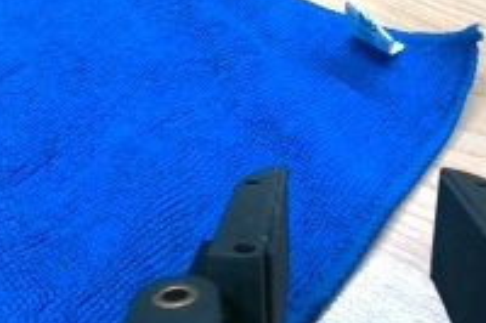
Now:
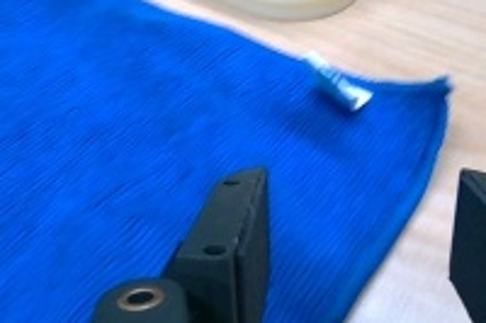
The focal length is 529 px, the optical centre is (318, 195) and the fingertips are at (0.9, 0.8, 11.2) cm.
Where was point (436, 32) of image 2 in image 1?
out of view
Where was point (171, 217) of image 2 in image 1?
[220, 142]
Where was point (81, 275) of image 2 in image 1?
[140, 187]
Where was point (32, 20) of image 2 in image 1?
out of view
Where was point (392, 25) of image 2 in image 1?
out of view
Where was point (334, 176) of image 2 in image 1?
[369, 113]
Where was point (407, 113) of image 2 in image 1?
[438, 61]
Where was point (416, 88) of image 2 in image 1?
[448, 38]
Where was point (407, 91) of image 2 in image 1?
[438, 40]
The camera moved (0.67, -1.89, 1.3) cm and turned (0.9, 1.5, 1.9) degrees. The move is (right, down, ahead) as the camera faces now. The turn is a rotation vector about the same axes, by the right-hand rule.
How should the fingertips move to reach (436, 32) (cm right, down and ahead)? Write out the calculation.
Same point in image 1: out of view, so can't triangulate
Depth by eye ≈ 22.1 cm
Right of the camera = (x - centre x) × depth / focal length = (436 - 318) × 22.1 / 529 = 4.9 cm
Down from the camera = (y - centre y) × depth / focal length = (32 - 195) × 22.1 / 529 = -6.8 cm
Offset = (right, down, depth) - fingertips = (4.9, -6.8, 22.1) - (0.9, 0.8, 11.2) = (4.0, -7.6, 10.9) cm
Between the fingers? no
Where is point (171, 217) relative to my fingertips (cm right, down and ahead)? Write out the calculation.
Same point in image 1: (220, 142)
Lens distortion: small
Corrected for the turn = (220, 142) rotated by (-0.9, -1.5, -1.9) degrees = (204, 154)
Shift in y = 154 - 217 = -63 px
Pixels from centre = 154 - 195 = -41 px
Depth = (focal length × move down - pixels from centre × move ahead) / shift = (529 × (-1.89) - (-41) × 1.3) / (-63) = (-999.81 - (-53.3)) / (-63) = -946.51 / (-63) = 15.0 cm
Right of the camera = (x - centre x) × depth / focal length = (171 - 318) × 15.0 / 529 = -4.2 cm
Down from the camera = (y - centre y) × depth / focal length = (217 - 195) × 15.0 / 529 = 0.6 cm
Offset = (right, down, depth) - fingertips = (-4.2, 0.6, 15.0) - (0.9, 0.8, 11.2) = (-5.1, -0.2, 3.8) cm
Between the fingers? no
